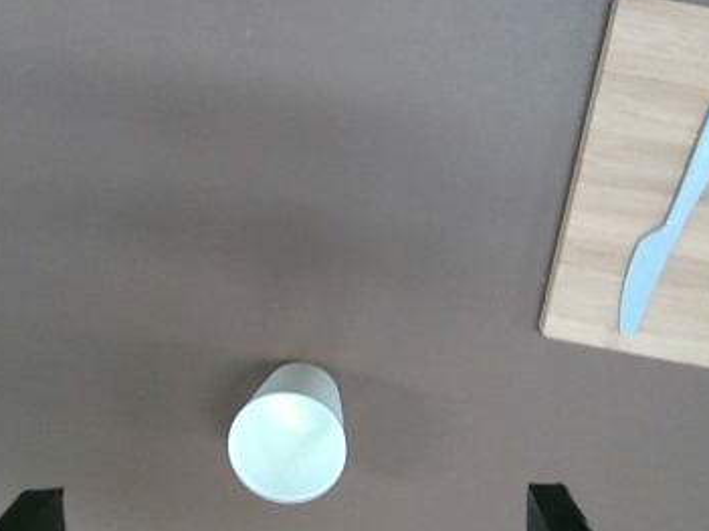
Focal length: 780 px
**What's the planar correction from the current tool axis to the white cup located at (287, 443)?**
2.6 cm left, 13.1 cm down

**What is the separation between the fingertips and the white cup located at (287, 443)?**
around 36.3 cm

